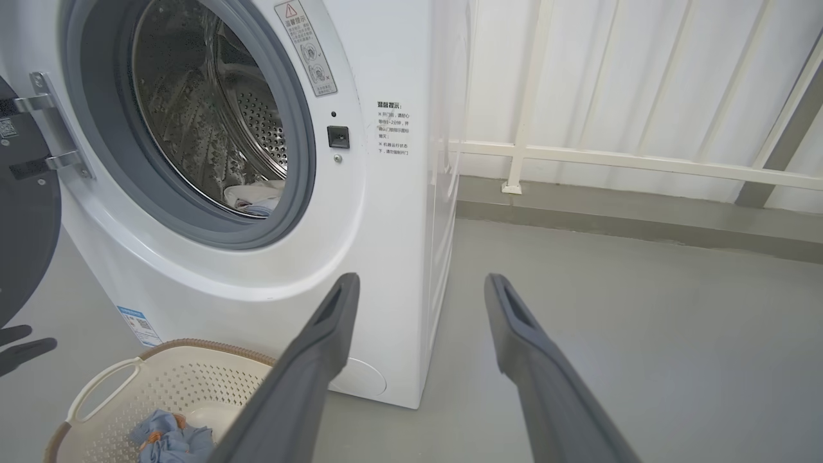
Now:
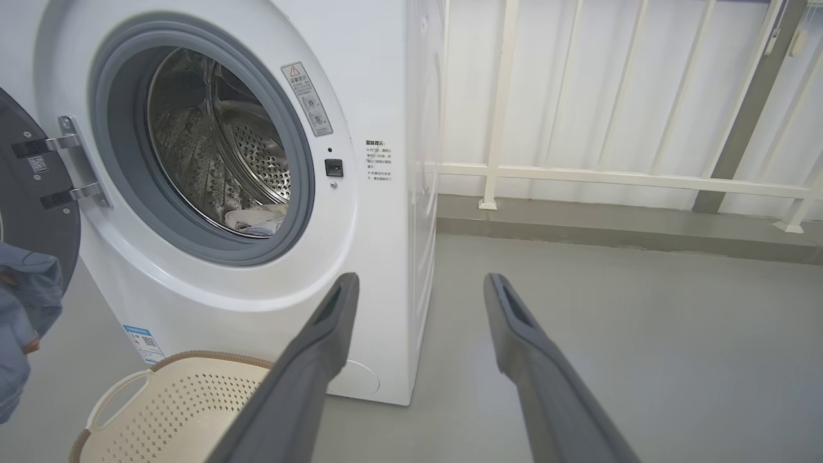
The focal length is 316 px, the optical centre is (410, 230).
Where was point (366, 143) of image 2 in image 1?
[378, 105]
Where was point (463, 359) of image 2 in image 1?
[479, 357]
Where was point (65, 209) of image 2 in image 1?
[40, 180]
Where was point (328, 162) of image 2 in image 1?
[331, 130]
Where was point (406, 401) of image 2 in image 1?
[415, 404]
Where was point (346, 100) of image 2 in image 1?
[354, 47]
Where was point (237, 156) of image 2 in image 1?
[242, 126]
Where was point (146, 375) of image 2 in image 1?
[135, 364]
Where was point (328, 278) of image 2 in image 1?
[333, 266]
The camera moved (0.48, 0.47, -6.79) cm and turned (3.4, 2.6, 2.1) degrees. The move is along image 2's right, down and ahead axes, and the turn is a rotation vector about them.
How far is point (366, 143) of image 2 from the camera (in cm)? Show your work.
In image 1: (378, 105)
Lens distortion: small
With the camera's turn undone = (378, 105) rotated by (-3.4, -2.6, -2.1) degrees = (360, 127)
Disparity in y = 127 − 143 = -16 px
Pixels from centre = 127 − 230 = -103 px
Depth = (focal length × move down − pixels from centre × move ahead) ÷ disparity = (316 × 0.47 − (-103) × (-6.79)) ÷ (-16) = (148.52 − 699.37) ÷ (-16) = -550.85 ÷ (-16) = 34.4 cm
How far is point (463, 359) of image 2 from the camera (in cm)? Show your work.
In image 1: (479, 357)
Lens distortion: small
With the camera's turn undone = (479, 357) rotated by (-3.4, -2.6, -2.1) degrees = (471, 376)
Disparity in y = 376 − 359 = 17 px
Pixels from centre = 376 − 230 = 146 px
Depth = (focal length × move down − pixels from centre × move ahead) ÷ disparity = (316 × 0.47 − 146 × (-6.79)) ÷ 17 = (148.52 − (-991.34)) ÷ 17 = 1139.86 ÷ 17 = 67.1 cm
